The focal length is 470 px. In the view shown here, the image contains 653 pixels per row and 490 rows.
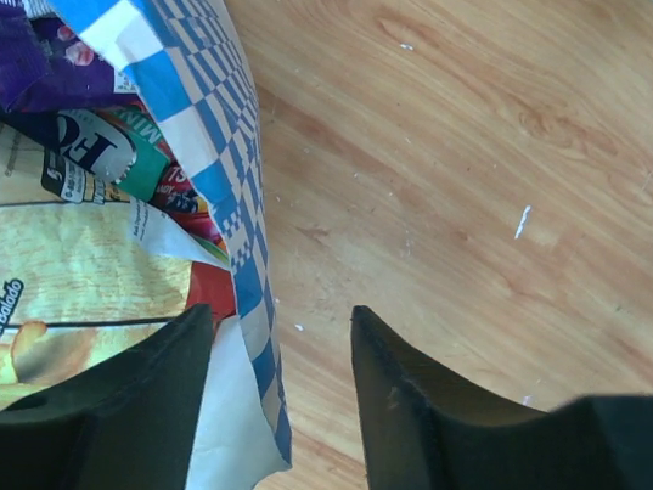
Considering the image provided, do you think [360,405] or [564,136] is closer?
[360,405]

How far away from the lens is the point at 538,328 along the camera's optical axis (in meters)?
0.38

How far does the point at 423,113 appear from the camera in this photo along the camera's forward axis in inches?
13.80

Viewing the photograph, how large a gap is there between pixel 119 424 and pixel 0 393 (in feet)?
0.42

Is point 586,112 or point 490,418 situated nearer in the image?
point 490,418

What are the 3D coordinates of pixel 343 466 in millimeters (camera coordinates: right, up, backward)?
(13, -174, -366)

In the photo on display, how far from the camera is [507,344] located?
374mm

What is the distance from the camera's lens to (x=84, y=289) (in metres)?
0.16

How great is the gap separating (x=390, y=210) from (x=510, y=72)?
0.13 metres

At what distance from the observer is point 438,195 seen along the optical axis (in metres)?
0.36

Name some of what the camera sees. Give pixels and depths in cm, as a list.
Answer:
- pale yellow packet (26, 285): 15.1 cm
- purple packet (31, 54): 17.9 cm

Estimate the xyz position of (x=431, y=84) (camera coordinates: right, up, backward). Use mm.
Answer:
(75, 116, -349)

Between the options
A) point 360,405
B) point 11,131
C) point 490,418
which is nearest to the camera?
point 490,418

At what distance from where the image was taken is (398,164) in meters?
0.35

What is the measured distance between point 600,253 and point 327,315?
0.715ft

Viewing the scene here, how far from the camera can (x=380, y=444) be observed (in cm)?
9.6

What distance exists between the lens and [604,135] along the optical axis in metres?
0.37

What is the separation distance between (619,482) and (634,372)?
43.3 centimetres
